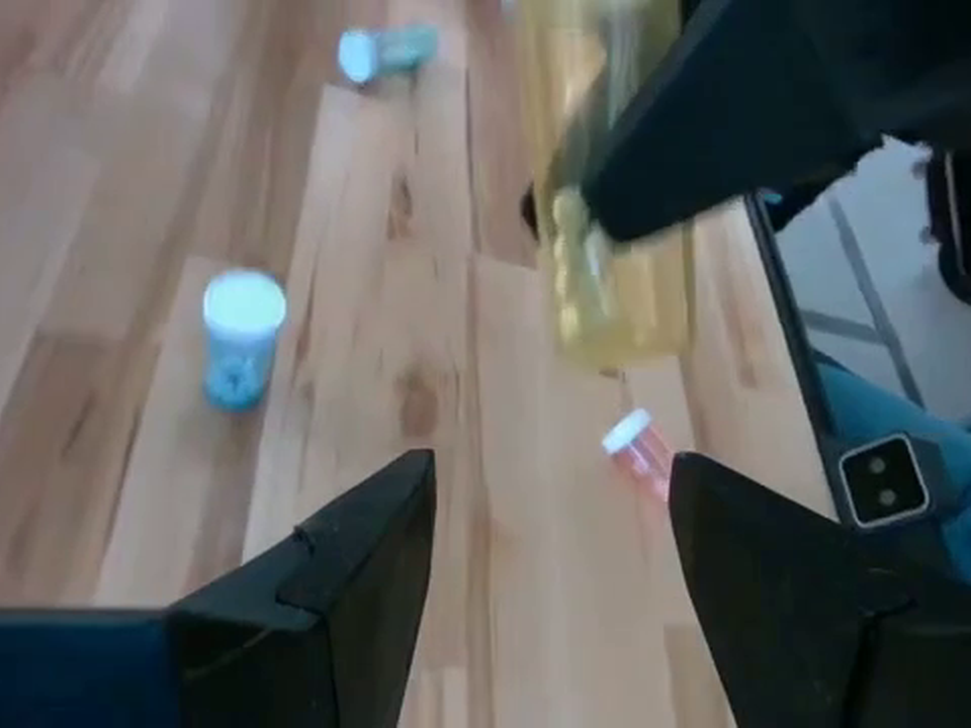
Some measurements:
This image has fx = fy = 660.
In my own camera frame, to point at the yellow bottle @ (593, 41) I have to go up.
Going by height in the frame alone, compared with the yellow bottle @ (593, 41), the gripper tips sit lower.
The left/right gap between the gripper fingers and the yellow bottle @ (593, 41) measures 0.3 cm right.
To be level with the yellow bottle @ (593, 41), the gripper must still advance 1.6 cm.
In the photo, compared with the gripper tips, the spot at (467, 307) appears higher.
